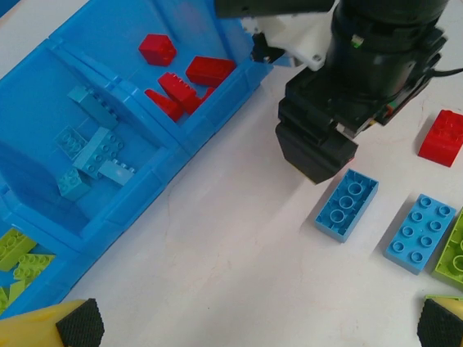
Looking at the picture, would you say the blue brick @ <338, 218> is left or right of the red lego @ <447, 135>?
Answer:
left
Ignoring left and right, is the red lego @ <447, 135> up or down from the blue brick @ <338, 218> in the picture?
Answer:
up
